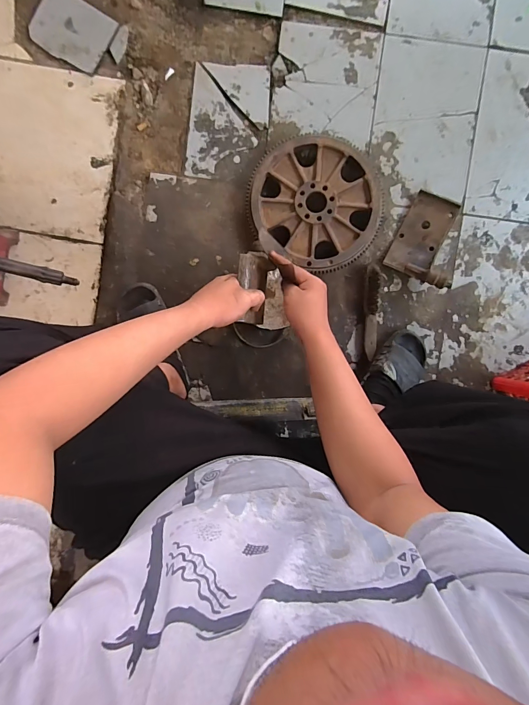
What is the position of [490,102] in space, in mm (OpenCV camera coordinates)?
(522, -578, 803)

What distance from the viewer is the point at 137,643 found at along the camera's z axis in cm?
20.1

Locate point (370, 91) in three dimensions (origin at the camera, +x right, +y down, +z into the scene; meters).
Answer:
(0.247, -0.608, 0.811)

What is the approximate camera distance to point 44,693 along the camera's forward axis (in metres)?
0.172

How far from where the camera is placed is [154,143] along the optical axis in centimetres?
83.7

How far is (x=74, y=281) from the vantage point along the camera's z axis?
663 mm

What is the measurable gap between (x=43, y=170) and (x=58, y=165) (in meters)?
0.038

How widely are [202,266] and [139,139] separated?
13.10 inches

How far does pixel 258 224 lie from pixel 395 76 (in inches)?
18.43

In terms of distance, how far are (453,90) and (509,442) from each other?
0.826 meters

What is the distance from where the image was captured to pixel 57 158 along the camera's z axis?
32.67 inches

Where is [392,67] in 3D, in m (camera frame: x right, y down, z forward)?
(0.297, -0.660, 0.806)

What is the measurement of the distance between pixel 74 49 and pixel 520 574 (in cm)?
118.4

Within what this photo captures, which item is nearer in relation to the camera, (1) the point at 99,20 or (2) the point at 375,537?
(2) the point at 375,537

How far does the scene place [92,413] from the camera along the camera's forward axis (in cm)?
37.6

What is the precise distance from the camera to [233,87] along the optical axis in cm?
81.1

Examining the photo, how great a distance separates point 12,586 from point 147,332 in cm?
26.2

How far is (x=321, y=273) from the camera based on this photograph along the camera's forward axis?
2.662 ft

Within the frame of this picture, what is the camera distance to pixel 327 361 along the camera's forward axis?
50.9cm

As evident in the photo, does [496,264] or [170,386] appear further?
[496,264]

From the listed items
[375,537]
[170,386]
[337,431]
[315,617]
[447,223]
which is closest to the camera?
[315,617]

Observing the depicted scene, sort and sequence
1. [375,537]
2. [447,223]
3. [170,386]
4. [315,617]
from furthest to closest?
[447,223] → [170,386] → [375,537] → [315,617]

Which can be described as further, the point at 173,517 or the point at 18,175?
the point at 18,175
